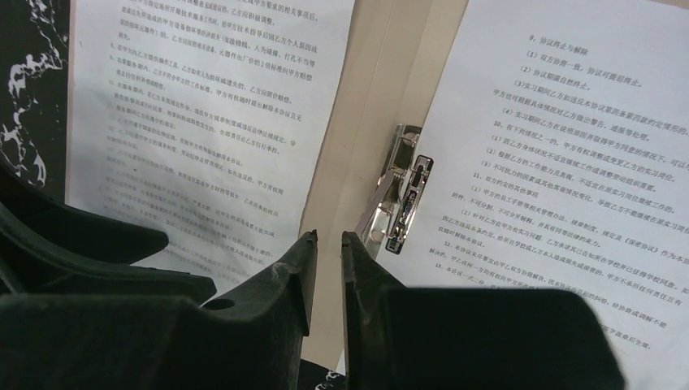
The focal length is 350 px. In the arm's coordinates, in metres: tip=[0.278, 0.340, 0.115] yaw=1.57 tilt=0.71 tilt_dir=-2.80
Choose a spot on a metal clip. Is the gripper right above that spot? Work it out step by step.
Metal clip: at (402, 195)
Where the gripper would land: (369, 196)
Offset right in the picture ≈ 0.021 m
Offset up in the picture ≈ 0.002 m
Picture right, in the arm's axes = (cos(yaw), sin(yaw)) = (cos(1.57), sin(1.57)) = (0.001, 1.000)
Picture up, in the arm's axes = (-sin(yaw), cos(yaw)) = (-1.000, 0.001)
Move = offset right · picture right + offset up · picture up = 0.021 · (0.001, 1.000) + 0.002 · (-1.000, 0.001) = (-0.002, 0.021) m
Goal = tip + move = (0.278, 0.340) + (-0.002, 0.021) = (0.276, 0.361) m
Length of the move = √((-0.002)² + 0.021²) = 0.021 m
Lined up (within 0.02 m)? 0.021 ≥ 0.02, so no
